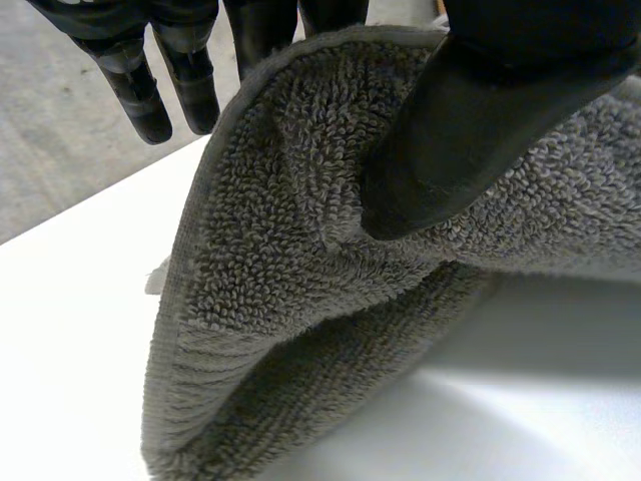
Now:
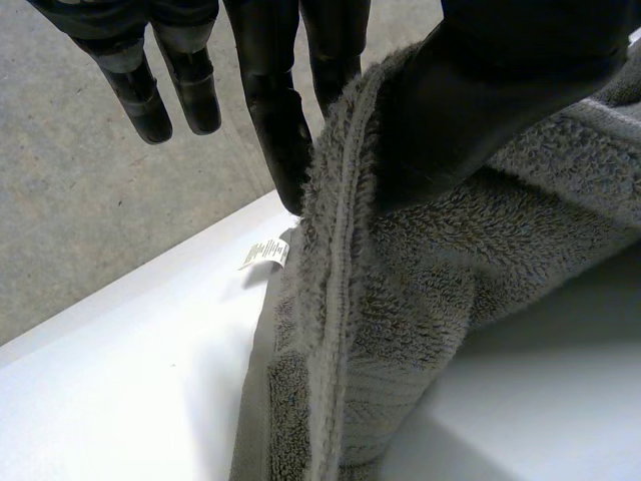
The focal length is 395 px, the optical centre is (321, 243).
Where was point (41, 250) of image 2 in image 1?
out of view
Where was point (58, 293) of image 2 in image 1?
out of view
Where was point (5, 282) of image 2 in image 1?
out of view
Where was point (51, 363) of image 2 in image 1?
out of view
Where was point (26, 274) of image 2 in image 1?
out of view
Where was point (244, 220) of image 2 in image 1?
[33, 243]
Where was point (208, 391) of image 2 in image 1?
out of view
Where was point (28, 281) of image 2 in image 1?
out of view
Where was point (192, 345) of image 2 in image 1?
out of view
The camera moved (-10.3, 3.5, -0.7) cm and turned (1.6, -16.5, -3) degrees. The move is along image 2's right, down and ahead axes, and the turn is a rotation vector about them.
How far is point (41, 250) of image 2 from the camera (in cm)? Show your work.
Same point in image 1: out of view, so can't triangulate
Depth ≈ 55.9 cm
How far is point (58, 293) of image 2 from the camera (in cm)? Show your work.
Same point in image 1: out of view, so can't triangulate
Depth ≈ 57.7 cm
